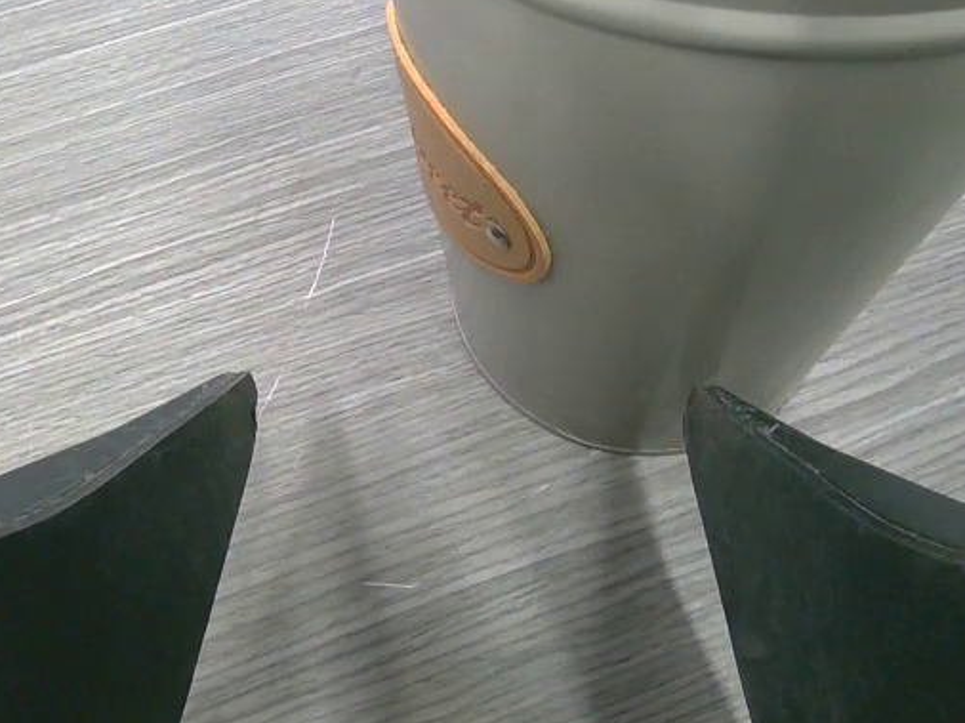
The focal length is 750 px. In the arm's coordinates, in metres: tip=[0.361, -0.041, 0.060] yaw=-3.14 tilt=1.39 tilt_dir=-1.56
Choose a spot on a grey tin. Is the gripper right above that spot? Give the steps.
Grey tin: pixel (706, 145)
Going straight down, the gripper lands at: (481, 473)
Offset right in the picture ≈ 0.034 m
Offset up in the picture ≈ 0.001 m
Picture right, in the arm's axes = (cos(yaw), sin(yaw)) = (cos(-3.14), sin(-3.14)) = (-1.000, -0.002)
Picture up, in the arm's axes = (-sin(yaw), cos(yaw)) = (0.002, -1.000)
Move = offset right · picture right + offset up · picture up = 0.034 · (-1.000, -0.002) + 0.001 · (0.002, -1.000) = (-0.034, -0.001) m
Goal = tip + move = (0.361, -0.041) + (-0.034, -0.001) = (0.327, -0.042) m
Length of the move = √((-0.034)² + (-0.001)²) = 0.034 m
Lined up (within 0.02 m)? 0.034 ≥ 0.02, so no
